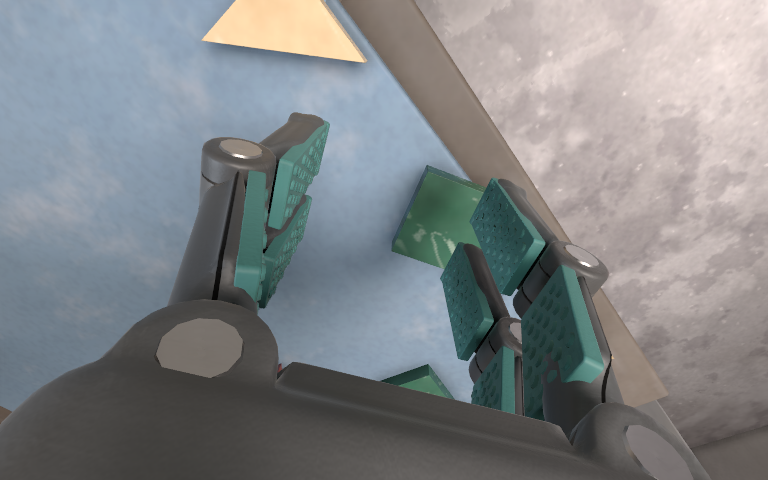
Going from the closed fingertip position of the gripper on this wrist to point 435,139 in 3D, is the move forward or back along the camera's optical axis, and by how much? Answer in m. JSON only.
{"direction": "forward", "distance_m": 0.044}

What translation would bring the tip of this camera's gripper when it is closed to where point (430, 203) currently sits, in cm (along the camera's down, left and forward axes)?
(-1.4, -2.1, 5.0)

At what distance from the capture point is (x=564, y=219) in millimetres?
1136

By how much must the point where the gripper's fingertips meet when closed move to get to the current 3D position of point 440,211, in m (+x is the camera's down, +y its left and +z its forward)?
(-0.010, -0.026, 0.052)

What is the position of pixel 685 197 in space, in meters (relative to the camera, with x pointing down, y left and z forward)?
(-0.129, -0.913, 1.081)

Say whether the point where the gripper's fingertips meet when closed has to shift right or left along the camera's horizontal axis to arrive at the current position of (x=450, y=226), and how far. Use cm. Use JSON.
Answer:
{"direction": "right", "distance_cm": 3.2}

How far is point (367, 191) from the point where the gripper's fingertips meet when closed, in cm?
6.4

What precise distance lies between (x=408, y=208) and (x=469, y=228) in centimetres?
3.3

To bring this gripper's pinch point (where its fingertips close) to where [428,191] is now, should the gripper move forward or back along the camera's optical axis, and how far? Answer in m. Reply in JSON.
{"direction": "forward", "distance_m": 0.047}

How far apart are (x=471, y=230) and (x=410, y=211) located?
0.034m

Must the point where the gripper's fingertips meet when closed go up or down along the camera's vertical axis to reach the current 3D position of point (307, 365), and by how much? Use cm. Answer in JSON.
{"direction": "down", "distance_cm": 2.0}

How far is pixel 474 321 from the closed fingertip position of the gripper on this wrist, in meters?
0.043

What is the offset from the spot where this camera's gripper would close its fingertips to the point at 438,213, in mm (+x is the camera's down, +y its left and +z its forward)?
(-9, -25, 53)

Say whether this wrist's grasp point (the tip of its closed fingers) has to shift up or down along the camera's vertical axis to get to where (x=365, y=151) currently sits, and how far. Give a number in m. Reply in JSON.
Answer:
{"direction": "up", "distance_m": 0.039}

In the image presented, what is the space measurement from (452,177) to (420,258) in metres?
0.048

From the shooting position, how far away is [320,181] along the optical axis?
187 mm

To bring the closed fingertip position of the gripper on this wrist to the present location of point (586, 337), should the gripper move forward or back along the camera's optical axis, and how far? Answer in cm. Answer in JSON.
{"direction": "back", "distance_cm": 6.5}

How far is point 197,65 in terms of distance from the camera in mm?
161

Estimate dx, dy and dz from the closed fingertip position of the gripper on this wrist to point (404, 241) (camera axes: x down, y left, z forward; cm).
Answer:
(0.5, -0.9, 6.2)

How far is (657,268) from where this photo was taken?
3.984 feet
